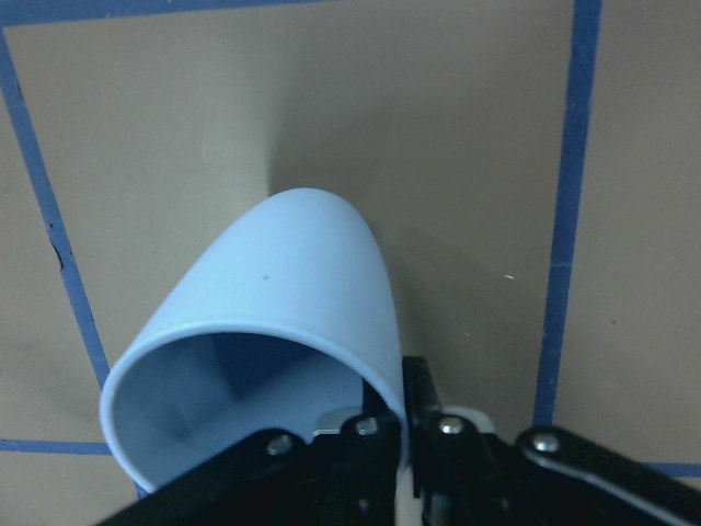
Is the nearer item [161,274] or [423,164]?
[423,164]

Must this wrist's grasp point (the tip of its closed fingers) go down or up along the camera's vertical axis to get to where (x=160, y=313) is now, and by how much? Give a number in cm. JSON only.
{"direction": "up", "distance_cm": 2.5}

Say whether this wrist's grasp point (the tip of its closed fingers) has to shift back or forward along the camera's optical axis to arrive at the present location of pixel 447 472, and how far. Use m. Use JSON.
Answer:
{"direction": "back", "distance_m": 0.061}

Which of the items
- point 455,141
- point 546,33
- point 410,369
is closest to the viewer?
point 410,369

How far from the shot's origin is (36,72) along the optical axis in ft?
0.727

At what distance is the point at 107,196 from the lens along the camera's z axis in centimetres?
24.3

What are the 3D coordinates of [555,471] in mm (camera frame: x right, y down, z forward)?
(38, 41, 99)

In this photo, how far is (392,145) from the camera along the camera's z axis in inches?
8.58

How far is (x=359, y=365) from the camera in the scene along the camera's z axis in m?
0.122

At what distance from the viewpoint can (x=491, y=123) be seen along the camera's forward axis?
210mm

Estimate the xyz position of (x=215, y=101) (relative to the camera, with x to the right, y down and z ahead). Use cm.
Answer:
(-6.1, -6.8, 21.8)

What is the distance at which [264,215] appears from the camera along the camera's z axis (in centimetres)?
17.5

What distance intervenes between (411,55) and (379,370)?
0.134 meters

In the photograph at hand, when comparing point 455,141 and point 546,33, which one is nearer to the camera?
point 546,33

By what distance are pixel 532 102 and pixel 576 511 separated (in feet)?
0.511

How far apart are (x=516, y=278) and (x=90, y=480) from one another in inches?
11.61

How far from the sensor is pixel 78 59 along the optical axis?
0.217m

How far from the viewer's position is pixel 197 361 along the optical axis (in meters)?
0.170

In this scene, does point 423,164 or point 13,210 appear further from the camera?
point 13,210

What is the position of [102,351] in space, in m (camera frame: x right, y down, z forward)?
(-0.142, 0.050, 0.283)

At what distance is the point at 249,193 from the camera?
0.234m

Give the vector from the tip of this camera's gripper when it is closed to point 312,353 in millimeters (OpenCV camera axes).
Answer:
(-30, -3, 40)

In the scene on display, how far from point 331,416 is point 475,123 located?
0.464ft

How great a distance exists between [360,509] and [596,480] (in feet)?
0.146

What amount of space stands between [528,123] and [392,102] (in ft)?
0.183

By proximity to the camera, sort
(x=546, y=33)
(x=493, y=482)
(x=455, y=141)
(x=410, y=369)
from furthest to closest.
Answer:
(x=455, y=141) → (x=546, y=33) → (x=410, y=369) → (x=493, y=482)

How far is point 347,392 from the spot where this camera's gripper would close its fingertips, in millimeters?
26
